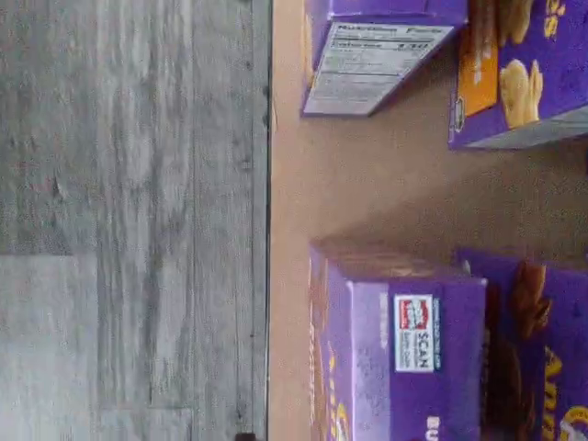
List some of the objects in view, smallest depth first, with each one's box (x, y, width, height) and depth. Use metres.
1. purple cracker box: [309, 244, 176, 197]; 0.182 m
2. purple cracker box: [301, 0, 166, 116]; 0.220 m
3. purple cracker box: [456, 249, 132, 192]; 0.260 m
4. purple cracker box: [449, 0, 139, 149]; 0.272 m

